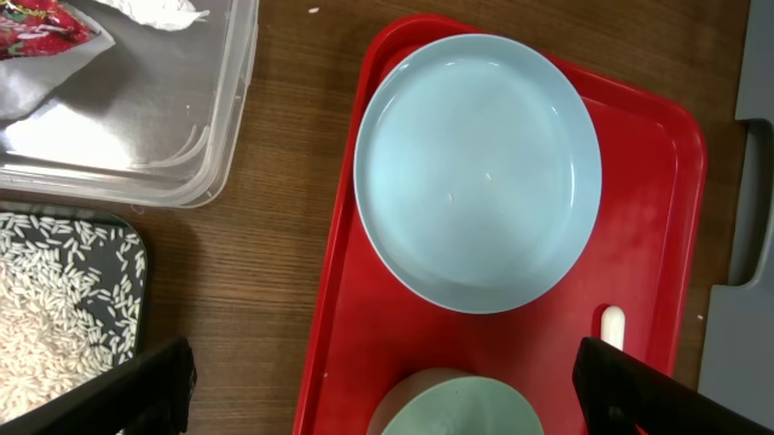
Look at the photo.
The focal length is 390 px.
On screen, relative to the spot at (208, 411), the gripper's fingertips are higher.
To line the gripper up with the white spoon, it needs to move 18.0 centimetres to the right.
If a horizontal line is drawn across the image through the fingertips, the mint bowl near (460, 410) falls below it.
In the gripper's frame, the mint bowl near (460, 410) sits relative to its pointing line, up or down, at 16.8 centimetres down.
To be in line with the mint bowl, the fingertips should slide 5.1 centimetres to the right.
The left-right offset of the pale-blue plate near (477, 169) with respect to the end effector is 6.3 centimetres to the right.
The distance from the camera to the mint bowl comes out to 27.3 centimetres.
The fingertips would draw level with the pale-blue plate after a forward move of 19.4 centimetres.
